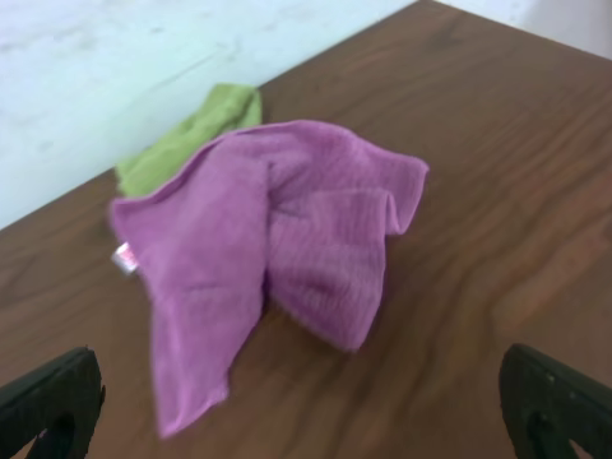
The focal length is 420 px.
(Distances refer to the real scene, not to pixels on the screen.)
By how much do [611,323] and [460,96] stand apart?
23.0 cm

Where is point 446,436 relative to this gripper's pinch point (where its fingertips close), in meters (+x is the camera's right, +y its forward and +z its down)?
(0.076, 0.122, 0.074)

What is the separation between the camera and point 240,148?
1.030 ft

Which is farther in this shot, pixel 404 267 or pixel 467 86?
pixel 467 86

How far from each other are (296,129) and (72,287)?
0.221 metres

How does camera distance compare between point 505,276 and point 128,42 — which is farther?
point 128,42

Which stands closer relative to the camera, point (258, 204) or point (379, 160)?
point (258, 204)

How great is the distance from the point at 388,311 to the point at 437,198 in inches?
3.99

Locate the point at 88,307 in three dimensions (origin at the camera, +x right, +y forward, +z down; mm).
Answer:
(-165, 308, 59)

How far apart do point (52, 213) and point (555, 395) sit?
422 mm

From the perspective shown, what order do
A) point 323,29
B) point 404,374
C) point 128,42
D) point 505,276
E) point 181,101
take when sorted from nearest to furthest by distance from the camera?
point 404,374
point 505,276
point 128,42
point 181,101
point 323,29

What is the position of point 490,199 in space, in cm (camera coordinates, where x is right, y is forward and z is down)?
(13.5, 30.5, -2.2)

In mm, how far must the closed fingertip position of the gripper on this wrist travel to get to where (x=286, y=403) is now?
161

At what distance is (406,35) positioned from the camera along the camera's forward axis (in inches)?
18.24

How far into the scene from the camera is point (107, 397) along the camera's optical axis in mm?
262

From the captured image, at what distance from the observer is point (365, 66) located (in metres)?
0.438

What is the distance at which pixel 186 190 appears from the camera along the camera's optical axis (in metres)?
0.303

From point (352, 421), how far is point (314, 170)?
7.37 inches

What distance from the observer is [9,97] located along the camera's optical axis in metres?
0.344

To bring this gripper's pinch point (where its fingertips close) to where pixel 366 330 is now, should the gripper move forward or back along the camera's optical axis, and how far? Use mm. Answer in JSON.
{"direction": "forward", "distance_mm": 152}

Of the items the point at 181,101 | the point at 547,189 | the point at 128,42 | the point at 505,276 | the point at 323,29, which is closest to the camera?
the point at 505,276

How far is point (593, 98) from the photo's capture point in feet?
1.144

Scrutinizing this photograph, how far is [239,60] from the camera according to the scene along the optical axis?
0.438 metres

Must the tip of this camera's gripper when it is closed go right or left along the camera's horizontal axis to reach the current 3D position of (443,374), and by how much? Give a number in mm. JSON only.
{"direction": "right", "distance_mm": 80}

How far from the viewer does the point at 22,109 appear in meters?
0.354

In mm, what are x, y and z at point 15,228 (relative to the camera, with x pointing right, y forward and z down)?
(-274, 381, -1)
